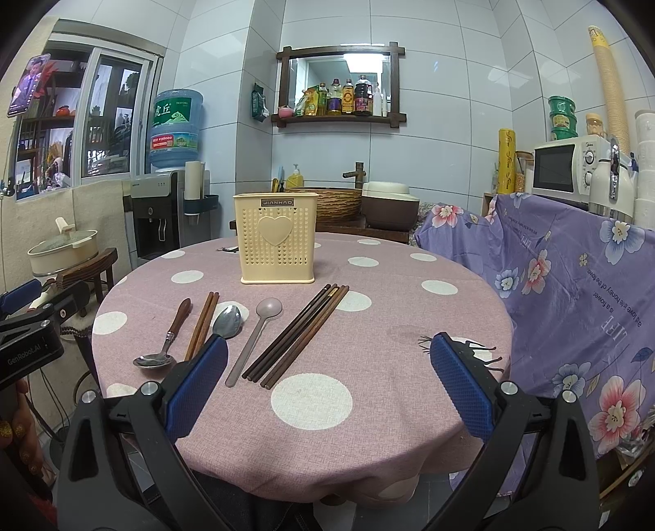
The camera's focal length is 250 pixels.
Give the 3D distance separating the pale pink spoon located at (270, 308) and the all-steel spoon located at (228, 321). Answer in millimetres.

63

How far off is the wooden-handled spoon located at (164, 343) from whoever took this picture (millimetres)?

242

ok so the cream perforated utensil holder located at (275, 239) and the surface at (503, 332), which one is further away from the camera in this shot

cream perforated utensil holder located at (275, 239)

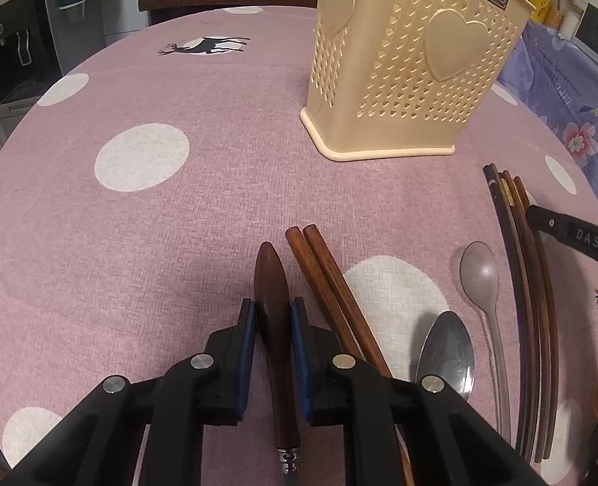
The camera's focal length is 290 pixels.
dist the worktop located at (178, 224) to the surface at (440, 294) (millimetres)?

151

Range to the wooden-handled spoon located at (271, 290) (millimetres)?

124

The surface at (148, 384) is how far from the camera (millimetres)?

69

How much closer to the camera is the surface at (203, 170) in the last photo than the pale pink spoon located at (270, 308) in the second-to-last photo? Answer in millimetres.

160

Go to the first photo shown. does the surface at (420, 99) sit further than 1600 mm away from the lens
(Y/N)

N

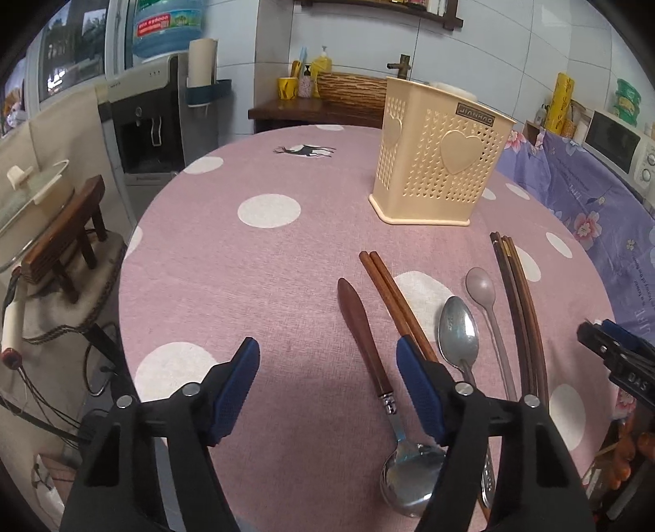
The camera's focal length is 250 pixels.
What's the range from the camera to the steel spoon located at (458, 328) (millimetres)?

162

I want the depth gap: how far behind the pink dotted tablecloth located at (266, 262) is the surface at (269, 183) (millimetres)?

100

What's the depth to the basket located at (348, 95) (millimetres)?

680

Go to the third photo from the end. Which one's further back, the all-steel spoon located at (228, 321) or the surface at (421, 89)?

surface at (421, 89)

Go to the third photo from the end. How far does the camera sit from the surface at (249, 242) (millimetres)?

409

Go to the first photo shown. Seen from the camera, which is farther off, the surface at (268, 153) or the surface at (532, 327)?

surface at (268, 153)

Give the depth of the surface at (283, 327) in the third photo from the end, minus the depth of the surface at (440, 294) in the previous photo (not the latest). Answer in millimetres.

159

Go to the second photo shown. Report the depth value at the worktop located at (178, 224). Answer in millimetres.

147

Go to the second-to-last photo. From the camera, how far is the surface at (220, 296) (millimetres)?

131

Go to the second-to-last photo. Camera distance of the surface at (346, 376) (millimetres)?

74

